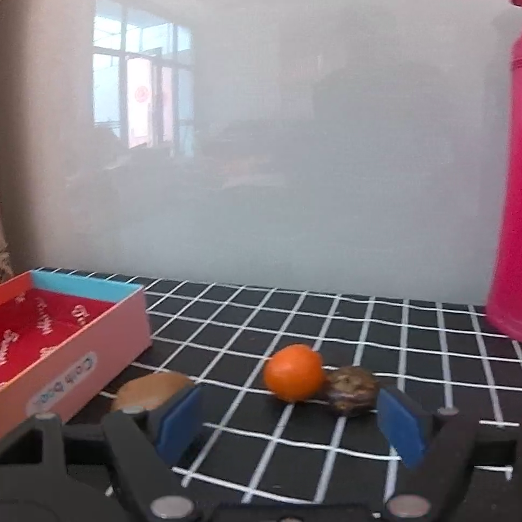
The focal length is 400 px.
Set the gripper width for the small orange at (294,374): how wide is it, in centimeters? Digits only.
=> 4.3
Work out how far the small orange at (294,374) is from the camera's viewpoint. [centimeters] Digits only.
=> 27.7
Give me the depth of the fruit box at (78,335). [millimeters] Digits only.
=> 262
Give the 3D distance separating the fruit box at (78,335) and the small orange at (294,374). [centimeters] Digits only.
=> 15.9
